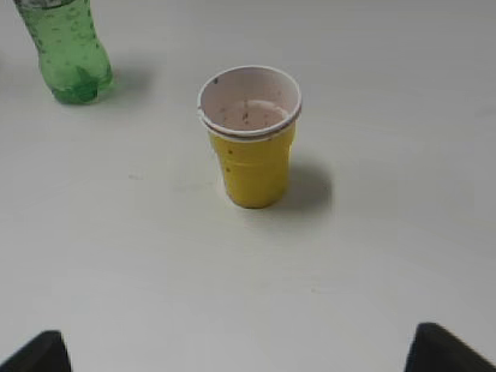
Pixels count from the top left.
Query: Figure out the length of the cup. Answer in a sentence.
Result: It measures roughly 9.6 cm.
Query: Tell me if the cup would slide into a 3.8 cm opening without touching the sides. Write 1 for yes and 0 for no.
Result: 0
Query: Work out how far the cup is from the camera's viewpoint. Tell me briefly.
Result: About 37.4 cm from the camera.
